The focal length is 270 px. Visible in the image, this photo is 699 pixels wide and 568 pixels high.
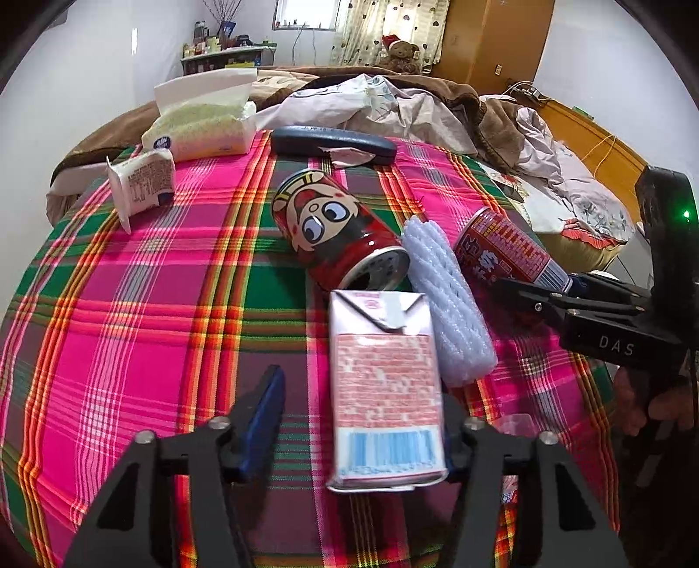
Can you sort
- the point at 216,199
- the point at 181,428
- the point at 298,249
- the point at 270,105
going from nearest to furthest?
the point at 181,428 → the point at 298,249 → the point at 216,199 → the point at 270,105

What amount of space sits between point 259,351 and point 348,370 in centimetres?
6.7

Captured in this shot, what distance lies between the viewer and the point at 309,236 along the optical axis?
136 mm

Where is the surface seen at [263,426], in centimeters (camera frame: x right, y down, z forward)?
(-2.8, 4.3, 8.3)

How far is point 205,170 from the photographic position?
9.38 inches

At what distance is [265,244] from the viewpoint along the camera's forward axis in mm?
181

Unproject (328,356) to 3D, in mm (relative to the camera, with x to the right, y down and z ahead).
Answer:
(-9, 28, 139)

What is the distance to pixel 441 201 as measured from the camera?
251mm

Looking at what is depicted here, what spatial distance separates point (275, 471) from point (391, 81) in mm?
871

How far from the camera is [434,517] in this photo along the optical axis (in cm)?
9.2

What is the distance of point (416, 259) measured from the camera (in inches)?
6.00

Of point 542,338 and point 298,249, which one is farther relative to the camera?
point 542,338

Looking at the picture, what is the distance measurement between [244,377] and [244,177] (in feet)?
0.659

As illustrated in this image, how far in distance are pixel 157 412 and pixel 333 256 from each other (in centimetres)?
12.0

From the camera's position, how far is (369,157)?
0.268 meters

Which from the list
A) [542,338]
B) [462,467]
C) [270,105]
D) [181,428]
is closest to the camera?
[462,467]

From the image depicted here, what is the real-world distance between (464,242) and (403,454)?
0.146 metres

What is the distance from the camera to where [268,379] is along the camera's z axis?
0.104m

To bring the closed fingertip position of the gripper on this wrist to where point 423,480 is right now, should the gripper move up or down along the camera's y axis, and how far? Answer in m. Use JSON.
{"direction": "down", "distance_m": 0.019}

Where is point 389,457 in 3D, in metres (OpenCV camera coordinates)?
(0.013, 0.046, 0.071)

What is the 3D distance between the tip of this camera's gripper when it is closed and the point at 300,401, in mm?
26

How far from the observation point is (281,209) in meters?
0.154

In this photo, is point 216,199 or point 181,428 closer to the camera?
point 181,428

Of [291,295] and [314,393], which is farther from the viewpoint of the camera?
[291,295]

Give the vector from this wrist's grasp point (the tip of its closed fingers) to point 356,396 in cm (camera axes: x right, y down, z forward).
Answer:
(0.4, -0.5, -4.9)

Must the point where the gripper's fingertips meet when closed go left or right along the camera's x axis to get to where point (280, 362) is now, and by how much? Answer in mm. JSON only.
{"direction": "left", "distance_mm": 33}
